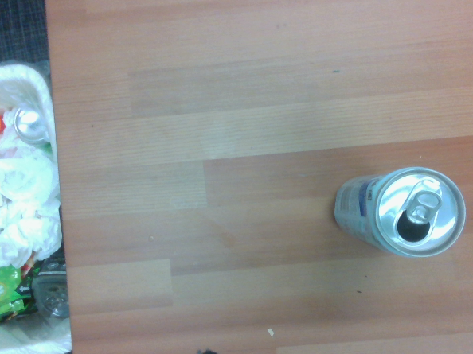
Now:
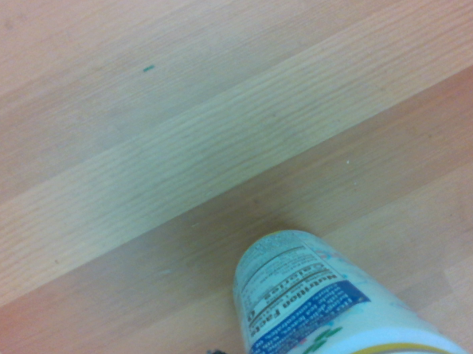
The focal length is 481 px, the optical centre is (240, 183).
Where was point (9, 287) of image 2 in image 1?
[223, 151]
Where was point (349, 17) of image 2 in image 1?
[449, 84]
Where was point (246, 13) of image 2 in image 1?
[396, 62]
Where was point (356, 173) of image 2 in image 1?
[422, 164]
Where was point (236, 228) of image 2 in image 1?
[347, 168]
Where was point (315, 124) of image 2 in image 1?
[410, 130]
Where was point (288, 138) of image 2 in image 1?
[393, 132]
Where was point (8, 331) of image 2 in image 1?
[214, 172]
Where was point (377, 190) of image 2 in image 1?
hidden
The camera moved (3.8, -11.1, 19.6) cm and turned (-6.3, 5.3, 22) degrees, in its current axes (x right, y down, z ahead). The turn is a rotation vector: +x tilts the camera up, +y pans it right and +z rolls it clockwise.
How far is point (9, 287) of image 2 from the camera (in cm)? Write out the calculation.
Match in image 1: (223, 151)
Lens distortion: small
Without the rotation = (223, 151) rotated by (6.3, -5.3, -22) degrees = (158, 116)
Shift in y = 116 − 287 = -171 px
Pixels from centre = 116 − 183 = -67 px
Depth = (focal length × move down − pixels from centre × move ahead) ÷ shift = (481 × (-11.1) − (-67) × 19.6) ÷ (-171) = (-5339.1 − (-1313.2)) ÷ (-171) = -4025.9 ÷ (-171) = 23.5 cm
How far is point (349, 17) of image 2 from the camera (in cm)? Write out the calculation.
Match in image 1: (449, 84)
Lens distortion: small
Without the rotation = (449, 84) rotated by (6.3, -5.3, -22) degrees = (344, -32)
Shift in y = -32 − 17 = -49 px
Pixels from centre = -32 − 183 = -215 px
Depth = (focal length × move down − pixels from centre × move ahead) ÷ shift = (481 × (-11.1) − (-215) × 19.6) ÷ (-49) = (-5339.1 − (-4214)) ÷ (-49) = -1125.1 ÷ (-49) = 23.0 cm
